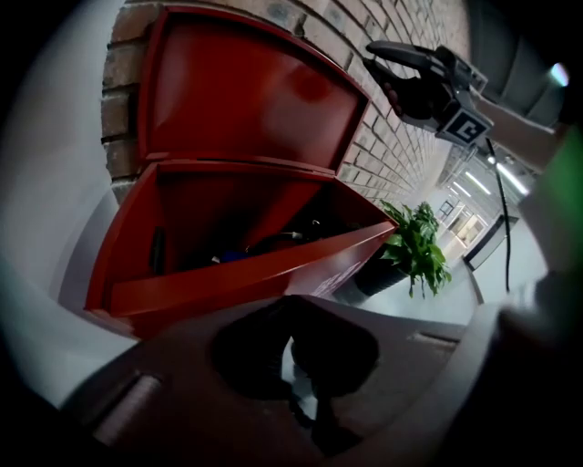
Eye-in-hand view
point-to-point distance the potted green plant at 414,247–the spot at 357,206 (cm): 53.7
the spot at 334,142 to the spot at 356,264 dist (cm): 24.0
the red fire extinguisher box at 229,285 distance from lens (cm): 5.6
